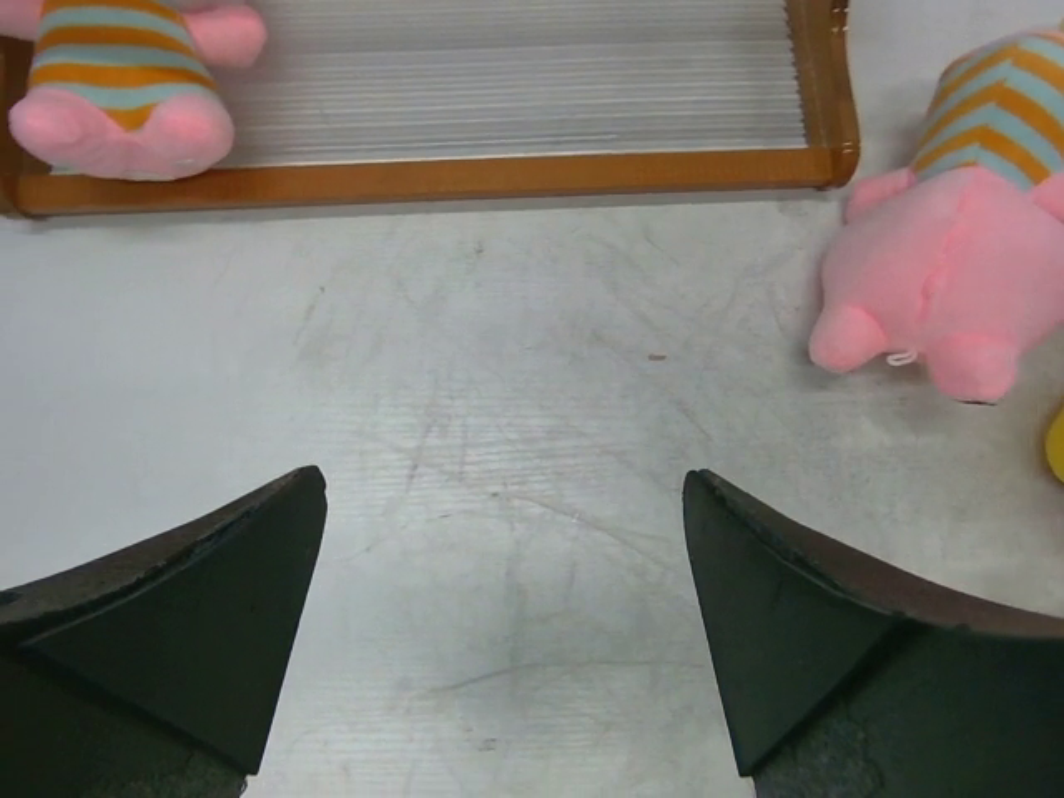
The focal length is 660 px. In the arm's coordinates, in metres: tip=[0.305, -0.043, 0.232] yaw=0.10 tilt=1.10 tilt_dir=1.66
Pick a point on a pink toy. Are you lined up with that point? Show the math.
Pink toy: pixel (943, 265)
Going straight down, the gripper lands at: (512, 522)
Error right in the image ≈ 0.206 m
Error up in the image ≈ 0.121 m
Image right, in the arm's axes = (cos(yaw), sin(yaw)) = (cos(0.10), sin(0.10)) = (0.995, 0.100)
Image up, in the arm's axes = (-sin(yaw), cos(yaw)) = (-0.100, 0.995)
Move = error right · image right + error up · image up = 0.206 · (0.995, 0.100) + 0.121 · (-0.100, 0.995) = (0.193, 0.141) m
New position = tip + move = (0.305, -0.043) + (0.193, 0.141) = (0.498, 0.098) m
Length of the move = √(0.193² + 0.141²) = 0.239 m
Lined up (within 0.02 m)? 0.239 ≥ 0.02, so no
